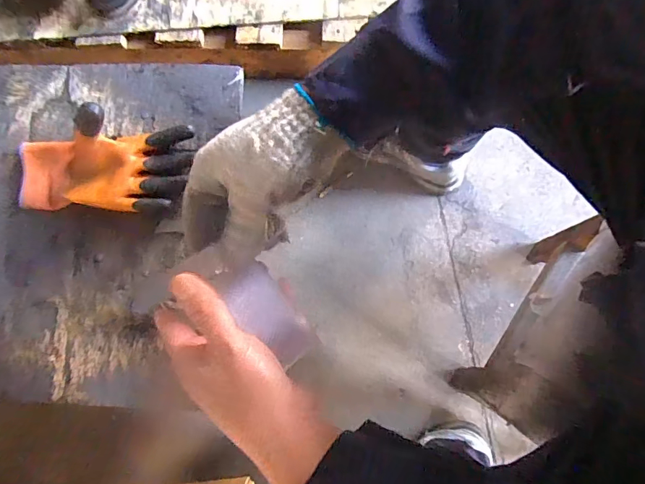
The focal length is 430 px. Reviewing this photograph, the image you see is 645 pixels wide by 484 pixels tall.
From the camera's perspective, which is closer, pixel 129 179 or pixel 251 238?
pixel 251 238

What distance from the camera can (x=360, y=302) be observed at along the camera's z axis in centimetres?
75.7

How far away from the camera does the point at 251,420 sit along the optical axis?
0.242 m

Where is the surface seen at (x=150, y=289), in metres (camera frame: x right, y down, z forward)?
(-0.202, 0.056, 0.508)

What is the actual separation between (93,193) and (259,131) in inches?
12.81

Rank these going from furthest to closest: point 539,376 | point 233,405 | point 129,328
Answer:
point 129,328 → point 539,376 → point 233,405

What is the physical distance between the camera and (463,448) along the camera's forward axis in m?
0.543

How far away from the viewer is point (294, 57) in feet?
2.557

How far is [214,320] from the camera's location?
25.5 centimetres

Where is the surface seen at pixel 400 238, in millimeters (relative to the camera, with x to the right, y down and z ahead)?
(142, -6, 790)

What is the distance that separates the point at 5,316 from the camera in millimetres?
509

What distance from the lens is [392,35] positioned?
0.256 meters

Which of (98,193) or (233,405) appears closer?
(233,405)

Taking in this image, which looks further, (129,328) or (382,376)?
(382,376)

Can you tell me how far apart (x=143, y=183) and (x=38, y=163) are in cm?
14.1

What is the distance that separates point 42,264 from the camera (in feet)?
1.697

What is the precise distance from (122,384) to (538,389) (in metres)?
0.440

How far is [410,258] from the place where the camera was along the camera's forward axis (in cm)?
78.2

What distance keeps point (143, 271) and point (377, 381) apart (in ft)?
1.401

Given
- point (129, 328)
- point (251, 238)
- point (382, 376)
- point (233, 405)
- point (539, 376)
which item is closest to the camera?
point (233, 405)

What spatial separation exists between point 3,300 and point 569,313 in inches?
25.17

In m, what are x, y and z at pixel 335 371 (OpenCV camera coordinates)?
(0.021, 0.218, 0.726)

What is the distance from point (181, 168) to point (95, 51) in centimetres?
41.8
